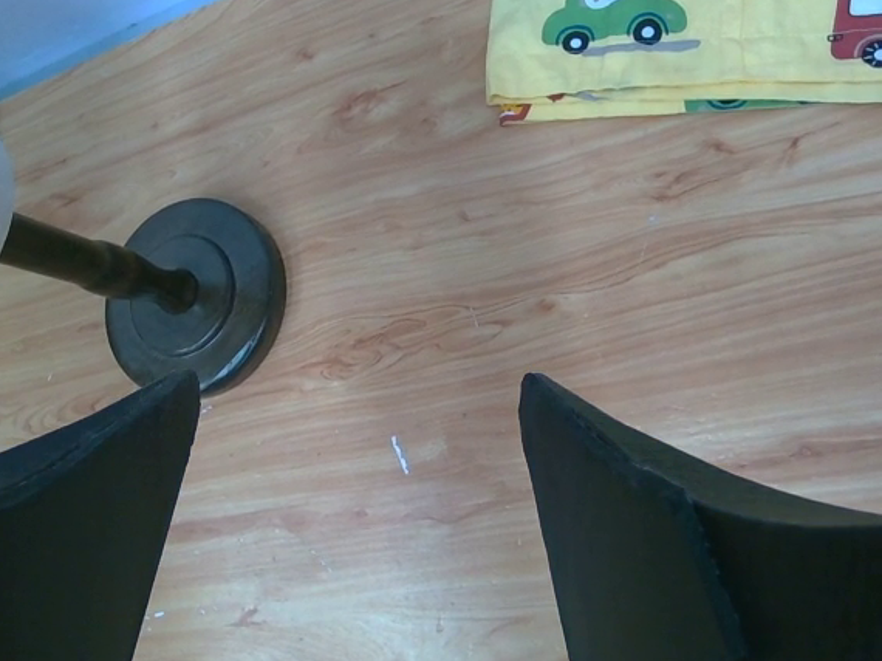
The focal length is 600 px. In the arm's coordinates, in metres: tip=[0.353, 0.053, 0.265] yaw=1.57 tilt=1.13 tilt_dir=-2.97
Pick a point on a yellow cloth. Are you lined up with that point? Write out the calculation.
Yellow cloth: pixel (605, 28)
Going straight down, the gripper lands at: (507, 426)
Gap right in the image ≈ 0.080 m
Gap up in the image ≈ 0.256 m
Image right, in the arm's axes = (cos(yaw), sin(yaw)) = (cos(1.57), sin(1.57)) = (0.001, 1.000)
Image up, in the arm's axes = (-sin(yaw), cos(yaw)) = (-1.000, 0.001)
Move = gap right * image right + gap up * image up = 0.080 * (0.001, 1.000) + 0.256 * (-1.000, 0.001) = (-0.256, 0.080) m
Target = tip + move = (0.353, 0.053) + (-0.256, 0.080) = (0.097, 0.133) m
Distance to move = sqrt((-0.256)^2 + 0.080^2) = 0.268 m
Lined up (within 0.02 m)? 0.268 >= 0.02, so no
